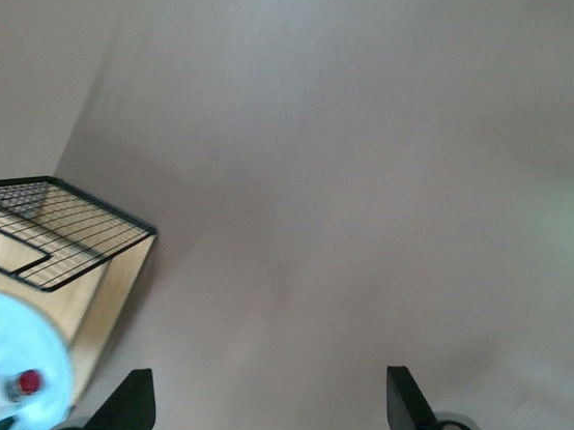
**Question:** What depth would a depth sensor at the camera report for the surface at 3,401 (m)? Round it. Number only.
**Answer:** 0.41

**Question:** The surface at 448,288: more than 0.3 m from the lens or not? True or false?
**Answer:** true

**Question:** If you measured straight from the surface at 247,11 to the surface at 108,164 with a ruler, what would you get (m)? Round it. Number only.
**Answer:** 0.26

**Question:** What depth would a depth sensor at the camera report for the surface at 509,5 (m)? Round it. Number only.
**Answer:** 0.49

